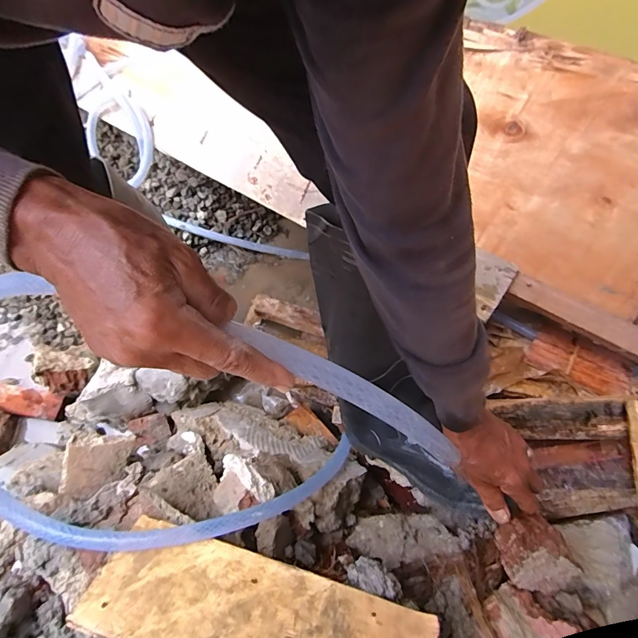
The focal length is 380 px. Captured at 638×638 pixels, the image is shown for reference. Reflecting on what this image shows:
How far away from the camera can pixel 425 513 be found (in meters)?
0.532

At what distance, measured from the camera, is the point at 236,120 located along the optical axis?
31.52 inches

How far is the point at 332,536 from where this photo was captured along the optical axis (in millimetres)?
538

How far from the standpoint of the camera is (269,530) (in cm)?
47.2

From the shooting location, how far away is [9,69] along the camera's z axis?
1.125 feet

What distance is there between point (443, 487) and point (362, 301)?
0.862 ft

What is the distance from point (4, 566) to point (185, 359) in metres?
0.420

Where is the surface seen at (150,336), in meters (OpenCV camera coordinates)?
(-0.084, 0.009, 0.189)

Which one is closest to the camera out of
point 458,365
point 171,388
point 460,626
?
point 458,365

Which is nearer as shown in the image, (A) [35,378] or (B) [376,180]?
(B) [376,180]

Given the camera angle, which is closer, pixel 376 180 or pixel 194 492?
pixel 376 180

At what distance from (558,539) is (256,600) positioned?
1.062ft

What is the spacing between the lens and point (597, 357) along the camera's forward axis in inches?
25.44

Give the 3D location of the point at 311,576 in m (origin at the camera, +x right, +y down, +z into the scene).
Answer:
(-0.008, 0.269, 0.397)

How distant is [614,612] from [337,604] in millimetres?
320

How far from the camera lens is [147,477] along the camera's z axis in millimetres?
572

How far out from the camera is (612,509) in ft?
1.506

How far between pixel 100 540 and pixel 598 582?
20.99 inches

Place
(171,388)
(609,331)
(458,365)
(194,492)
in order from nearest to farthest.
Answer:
1. (458,365)
2. (194,492)
3. (609,331)
4. (171,388)

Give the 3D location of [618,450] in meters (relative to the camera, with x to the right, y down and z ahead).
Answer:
(0.392, 0.173, 0.498)

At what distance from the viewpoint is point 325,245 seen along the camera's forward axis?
42.0 cm

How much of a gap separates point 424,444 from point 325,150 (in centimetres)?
22.4

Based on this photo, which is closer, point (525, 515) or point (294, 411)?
point (525, 515)
